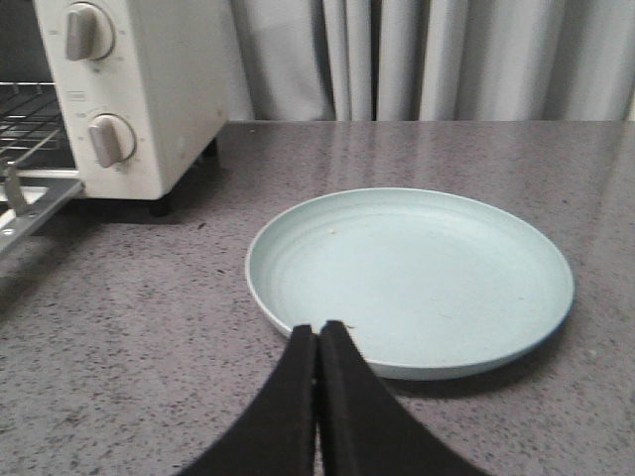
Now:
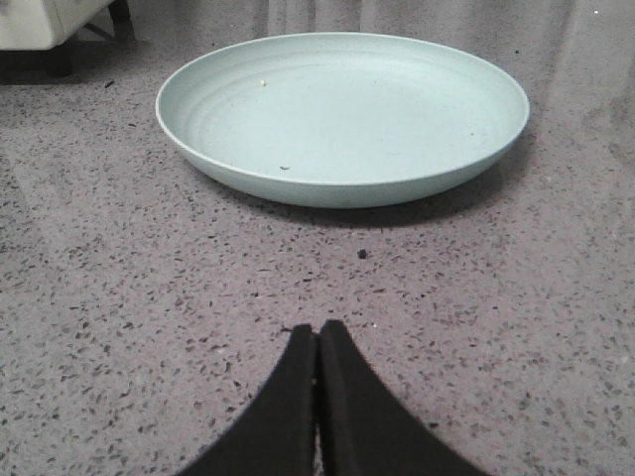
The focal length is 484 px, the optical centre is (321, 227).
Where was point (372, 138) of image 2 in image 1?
[428, 297]
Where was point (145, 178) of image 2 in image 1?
[232, 330]
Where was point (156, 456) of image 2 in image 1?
out of view
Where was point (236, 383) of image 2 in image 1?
out of view
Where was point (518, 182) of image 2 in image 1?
[563, 355]
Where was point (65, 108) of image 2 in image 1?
[165, 251]
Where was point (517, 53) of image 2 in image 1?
[565, 202]
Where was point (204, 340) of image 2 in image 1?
out of view
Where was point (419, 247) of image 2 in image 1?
[471, 423]
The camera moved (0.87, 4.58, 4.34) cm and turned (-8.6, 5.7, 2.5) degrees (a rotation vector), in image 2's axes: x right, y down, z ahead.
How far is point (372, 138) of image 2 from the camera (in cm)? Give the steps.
In image 1: (428, 297)
Lens distortion: small
Without the rotation = (428, 297) rotated by (8.6, -5.7, -2.5) degrees = (379, 220)
Shift in y = 220 - 138 = 82 px
Pixels from centre = 220 - 227 = -7 px
Depth = (focal length * move down - pixels from centre * move ahead) / shift = (484 * 4.58 - (-7) * 4.34) / 82 = (2216.72 - (-30.38)) / 82 = 2247.1 / 82 = 27.4 cm
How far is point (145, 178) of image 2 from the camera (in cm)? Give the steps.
In image 1: (232, 330)
Lens distortion: small
Without the rotation = (232, 330) rotated by (8.6, -5.7, -2.5) degrees = (187, 262)
Shift in y = 262 - 178 = 84 px
Pixels from centre = 262 - 227 = 35 px
Depth = (focal length * move down - pixels from centre * move ahead) / shift = (484 * 4.58 - 35 * 4.34) / 84 = (2216.72 - 151.9) / 84 = 2064.82 / 84 = 24.6 cm
